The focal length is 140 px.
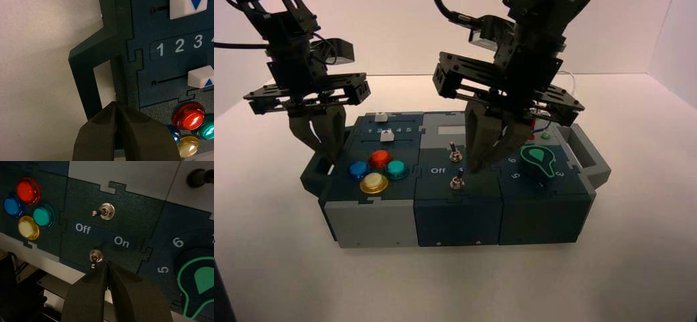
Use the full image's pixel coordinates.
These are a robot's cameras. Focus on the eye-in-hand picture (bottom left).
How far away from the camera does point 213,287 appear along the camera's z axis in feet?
0.397

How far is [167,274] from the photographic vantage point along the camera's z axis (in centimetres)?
15.1

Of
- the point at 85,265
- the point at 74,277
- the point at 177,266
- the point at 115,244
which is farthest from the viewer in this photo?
the point at 74,277

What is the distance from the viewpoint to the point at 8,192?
171mm

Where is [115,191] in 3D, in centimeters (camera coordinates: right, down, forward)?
(0.8, -4.8, 13.7)

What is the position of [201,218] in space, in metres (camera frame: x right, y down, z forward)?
(0.080, -0.020, 0.124)

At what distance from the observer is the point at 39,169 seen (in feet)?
0.491

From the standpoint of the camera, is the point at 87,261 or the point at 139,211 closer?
the point at 139,211

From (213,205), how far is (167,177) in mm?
43

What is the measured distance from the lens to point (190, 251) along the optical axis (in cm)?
13.1

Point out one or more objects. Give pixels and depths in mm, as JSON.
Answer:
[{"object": "small silver metal toggle switch", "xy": [95, 257], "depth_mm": 167}]

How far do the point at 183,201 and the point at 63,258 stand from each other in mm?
150

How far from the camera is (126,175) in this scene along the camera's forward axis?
12.9 cm

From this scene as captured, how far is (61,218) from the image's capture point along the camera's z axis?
0.538 ft

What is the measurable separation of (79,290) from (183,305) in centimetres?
10.8

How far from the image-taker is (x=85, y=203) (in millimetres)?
150

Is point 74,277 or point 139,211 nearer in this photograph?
point 139,211

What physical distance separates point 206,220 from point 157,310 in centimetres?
9.4
